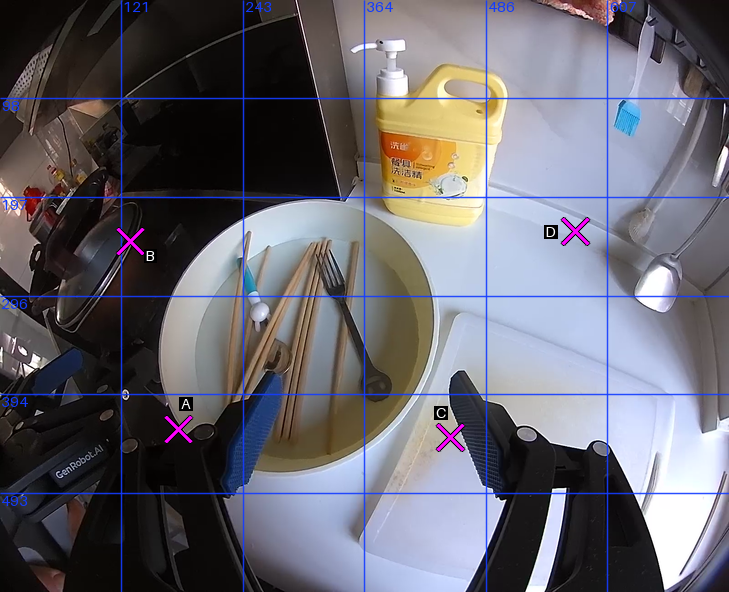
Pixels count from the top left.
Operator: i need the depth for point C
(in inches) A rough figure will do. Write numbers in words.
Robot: Nine inches
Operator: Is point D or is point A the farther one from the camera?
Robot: Point D
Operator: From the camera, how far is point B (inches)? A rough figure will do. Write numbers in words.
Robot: Nine inches
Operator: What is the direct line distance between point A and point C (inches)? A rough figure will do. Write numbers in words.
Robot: Thirteen inches
